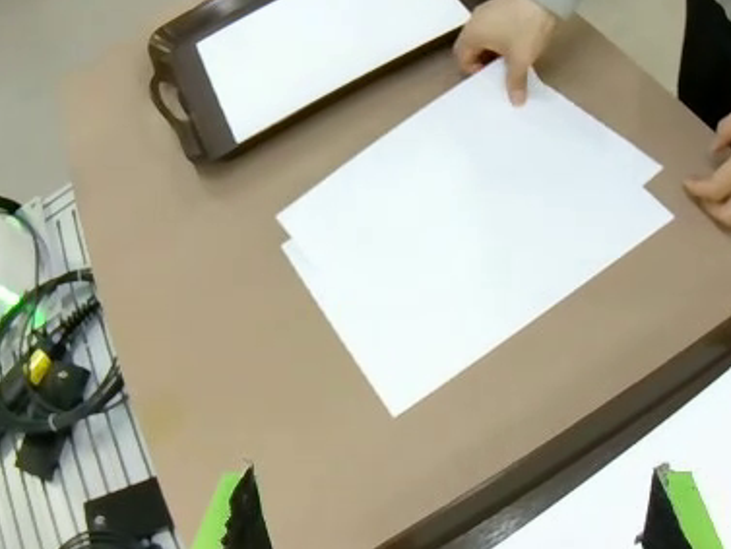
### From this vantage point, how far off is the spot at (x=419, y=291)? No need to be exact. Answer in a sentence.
I'd estimate 0.60 metres.

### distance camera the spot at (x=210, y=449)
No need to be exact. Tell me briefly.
Approximately 0.58 metres.

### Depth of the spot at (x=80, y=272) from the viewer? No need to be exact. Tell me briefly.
Maybe 0.89 metres.

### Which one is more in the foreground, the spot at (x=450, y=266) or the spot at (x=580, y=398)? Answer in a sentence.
It looks like the spot at (x=580, y=398) is nearer.

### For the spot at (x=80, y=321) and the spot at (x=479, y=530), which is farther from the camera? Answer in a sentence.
It would be the spot at (x=80, y=321).

